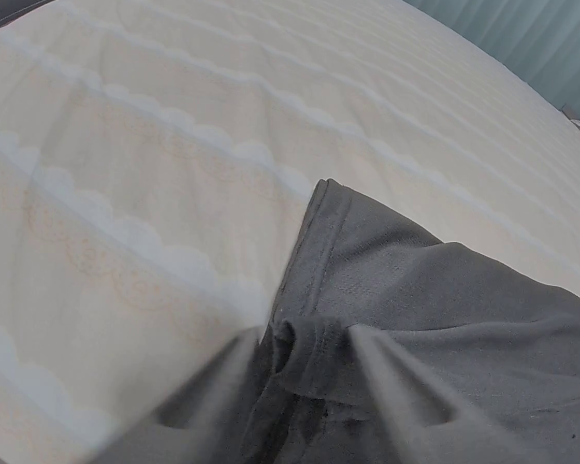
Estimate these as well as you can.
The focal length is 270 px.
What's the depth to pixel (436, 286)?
0.149 m
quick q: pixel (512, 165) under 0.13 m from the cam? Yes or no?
no
